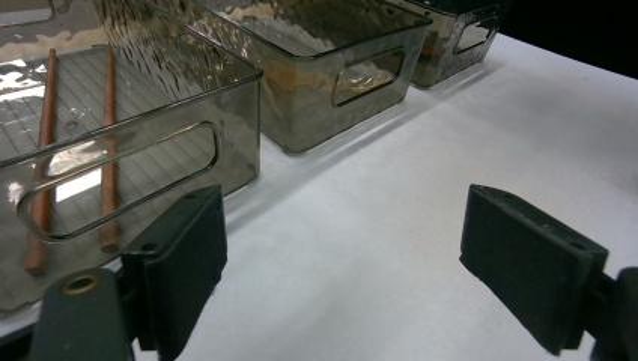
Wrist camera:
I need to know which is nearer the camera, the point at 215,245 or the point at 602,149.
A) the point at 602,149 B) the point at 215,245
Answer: B
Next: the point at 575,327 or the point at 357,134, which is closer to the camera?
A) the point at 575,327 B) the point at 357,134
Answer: A
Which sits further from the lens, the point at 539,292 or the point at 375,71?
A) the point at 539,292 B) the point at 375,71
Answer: B
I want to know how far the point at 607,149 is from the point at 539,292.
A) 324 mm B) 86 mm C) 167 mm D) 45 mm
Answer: A
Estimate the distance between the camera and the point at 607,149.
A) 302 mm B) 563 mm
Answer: A
